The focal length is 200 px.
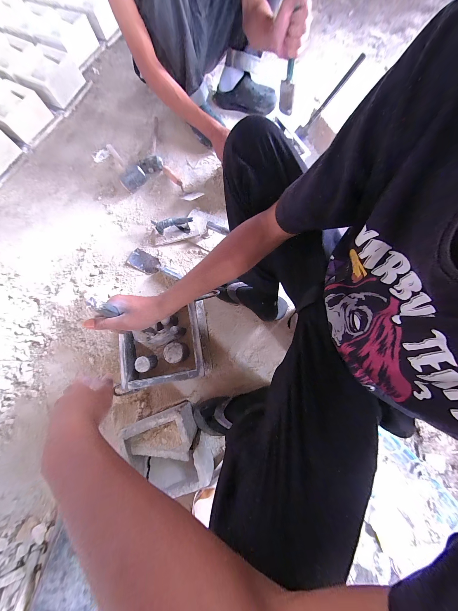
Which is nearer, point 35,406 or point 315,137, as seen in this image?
point 35,406

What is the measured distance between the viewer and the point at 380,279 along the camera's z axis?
246 millimetres

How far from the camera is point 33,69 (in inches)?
33.42

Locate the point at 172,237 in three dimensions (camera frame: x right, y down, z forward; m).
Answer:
(-0.219, -0.258, 0.756)

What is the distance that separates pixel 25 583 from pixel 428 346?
42.46 inches

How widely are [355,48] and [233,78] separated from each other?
31.45 inches

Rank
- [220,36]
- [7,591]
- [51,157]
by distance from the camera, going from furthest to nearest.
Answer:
1. [51,157]
2. [220,36]
3. [7,591]

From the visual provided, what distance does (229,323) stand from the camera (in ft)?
2.27

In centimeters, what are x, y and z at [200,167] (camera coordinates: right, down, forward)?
(-12.3, -58.9, 84.7)

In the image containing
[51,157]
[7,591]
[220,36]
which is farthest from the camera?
[51,157]

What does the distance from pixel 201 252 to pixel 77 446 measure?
64.4 cm

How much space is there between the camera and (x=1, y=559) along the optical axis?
0.55m

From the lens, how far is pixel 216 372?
653 mm

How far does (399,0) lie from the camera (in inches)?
43.66

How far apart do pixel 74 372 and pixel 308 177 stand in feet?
2.95

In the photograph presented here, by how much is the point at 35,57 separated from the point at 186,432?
1.62 meters

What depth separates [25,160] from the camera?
2.896ft

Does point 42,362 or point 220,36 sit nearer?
point 42,362

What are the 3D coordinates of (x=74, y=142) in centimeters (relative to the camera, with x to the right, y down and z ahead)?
(-70.9, -74.6, 90.4)

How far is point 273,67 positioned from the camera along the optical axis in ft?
2.61

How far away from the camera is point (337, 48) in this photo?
100.5 cm

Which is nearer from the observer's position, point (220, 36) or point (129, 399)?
point (129, 399)

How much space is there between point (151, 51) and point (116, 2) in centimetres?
10.7
